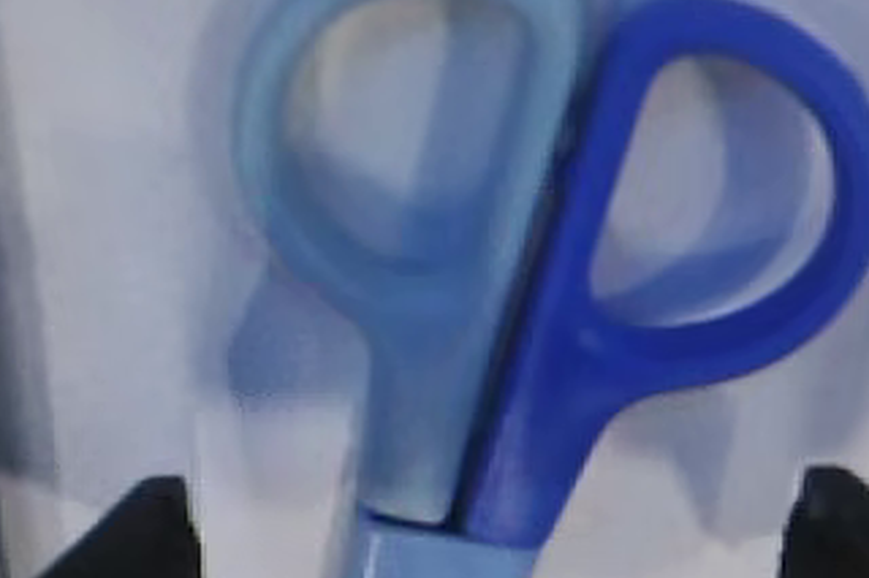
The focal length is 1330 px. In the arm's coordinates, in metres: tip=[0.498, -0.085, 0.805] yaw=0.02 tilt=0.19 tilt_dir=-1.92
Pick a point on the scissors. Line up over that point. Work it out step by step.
Scissors: at (503, 370)
Going straight down, the gripper lands at: (481, 508)
Error right in the picture ≈ 0.002 m
Error up in the picture ≈ 0.013 m
Picture right, in the arm's axes = (cos(yaw), sin(yaw)) = (cos(0.02), sin(0.02)) = (1.000, 0.020)
Picture up, in the arm's axes = (-sin(yaw), cos(yaw)) = (-0.020, 1.000)
Move = error right × picture right + error up × picture up = 0.002 × (1.000, 0.020) + 0.013 × (-0.020, 1.000) = (0.002, 0.013) m
Goal = tip + move = (0.498, -0.085) + (0.002, 0.013) = (0.500, -0.072) m
Distance to move = √(0.002² + 0.013²) = 0.013 m
Already lined up (within 0.02 m)? 0.013 < 0.02, so yes
